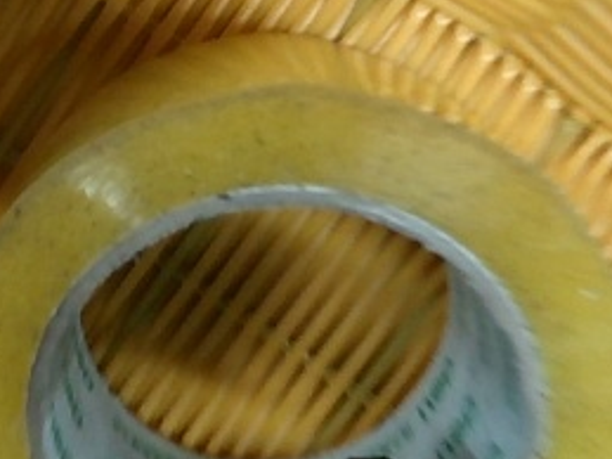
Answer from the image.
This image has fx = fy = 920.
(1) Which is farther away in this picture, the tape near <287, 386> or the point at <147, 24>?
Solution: The tape near <287, 386>.
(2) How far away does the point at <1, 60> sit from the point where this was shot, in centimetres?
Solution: About 15.8 centimetres from the camera.
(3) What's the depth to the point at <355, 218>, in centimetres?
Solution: About 18.0 centimetres.
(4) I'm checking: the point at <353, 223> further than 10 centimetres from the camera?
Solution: yep
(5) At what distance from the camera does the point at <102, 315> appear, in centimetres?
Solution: Looks like 18.0 centimetres.
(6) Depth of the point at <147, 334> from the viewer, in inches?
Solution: Depth: 7.2 inches.
